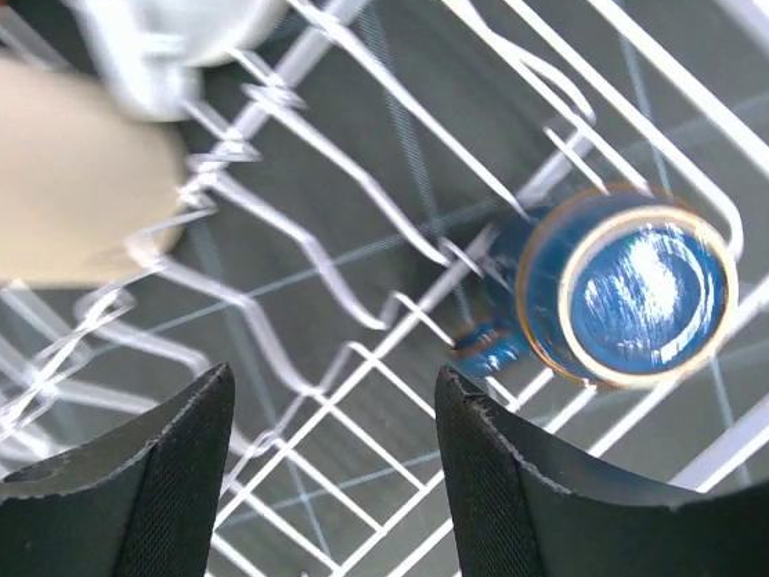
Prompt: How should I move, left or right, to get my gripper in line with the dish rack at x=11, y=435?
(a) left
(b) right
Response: (a) left

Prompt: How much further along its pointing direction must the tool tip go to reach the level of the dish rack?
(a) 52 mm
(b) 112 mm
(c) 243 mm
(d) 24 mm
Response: (a) 52 mm

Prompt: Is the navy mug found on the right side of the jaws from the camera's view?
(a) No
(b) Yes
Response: (b) Yes

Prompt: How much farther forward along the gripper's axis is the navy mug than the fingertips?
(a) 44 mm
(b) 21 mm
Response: (b) 21 mm

